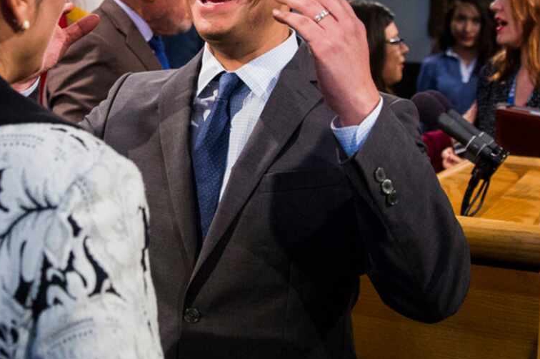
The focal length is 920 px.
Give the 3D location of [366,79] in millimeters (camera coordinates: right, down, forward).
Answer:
(151, -155, 1433)

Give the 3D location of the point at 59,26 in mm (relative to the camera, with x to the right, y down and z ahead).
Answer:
(-507, -368, 2191)

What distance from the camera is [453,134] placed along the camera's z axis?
80.0 inches

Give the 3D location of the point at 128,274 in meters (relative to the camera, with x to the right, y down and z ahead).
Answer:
(-0.15, 0.10, 0.95)

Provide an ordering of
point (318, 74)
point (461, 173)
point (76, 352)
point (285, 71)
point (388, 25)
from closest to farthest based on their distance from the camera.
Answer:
point (76, 352)
point (318, 74)
point (285, 71)
point (461, 173)
point (388, 25)

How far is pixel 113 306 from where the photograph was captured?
922 millimetres

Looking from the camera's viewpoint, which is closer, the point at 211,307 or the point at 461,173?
the point at 211,307

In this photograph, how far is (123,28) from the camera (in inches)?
147

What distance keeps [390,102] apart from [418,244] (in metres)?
0.33

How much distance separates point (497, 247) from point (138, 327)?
0.99 meters

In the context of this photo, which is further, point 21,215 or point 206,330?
point 206,330

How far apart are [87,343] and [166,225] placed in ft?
2.44

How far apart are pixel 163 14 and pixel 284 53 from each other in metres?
2.33

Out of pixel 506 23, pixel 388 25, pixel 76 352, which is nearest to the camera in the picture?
pixel 76 352

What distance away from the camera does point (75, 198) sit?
0.92 meters

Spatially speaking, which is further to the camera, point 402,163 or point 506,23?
point 506,23

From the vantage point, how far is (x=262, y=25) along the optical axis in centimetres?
182

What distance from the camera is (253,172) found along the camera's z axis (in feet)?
5.26

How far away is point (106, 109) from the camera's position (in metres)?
1.84

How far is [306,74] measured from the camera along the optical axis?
1.75 m

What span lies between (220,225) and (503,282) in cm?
59

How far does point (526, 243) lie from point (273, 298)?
1.62 ft

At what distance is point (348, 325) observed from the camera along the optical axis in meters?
1.68
